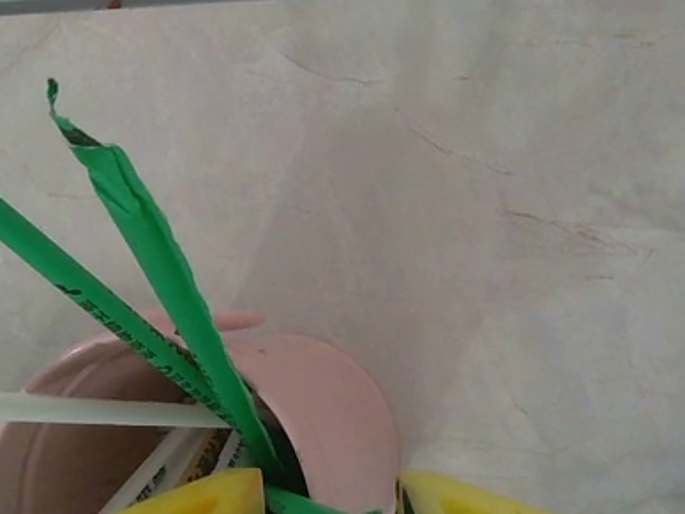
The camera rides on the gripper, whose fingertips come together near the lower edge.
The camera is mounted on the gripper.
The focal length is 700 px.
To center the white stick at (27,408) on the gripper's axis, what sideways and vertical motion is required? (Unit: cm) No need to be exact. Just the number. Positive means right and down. -8, 5
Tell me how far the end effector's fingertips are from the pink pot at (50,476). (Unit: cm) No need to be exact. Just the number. 14
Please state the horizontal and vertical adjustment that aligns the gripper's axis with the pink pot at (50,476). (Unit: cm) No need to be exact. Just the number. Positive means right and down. -8, 8
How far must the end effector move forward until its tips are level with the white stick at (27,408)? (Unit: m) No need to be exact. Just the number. 0.08
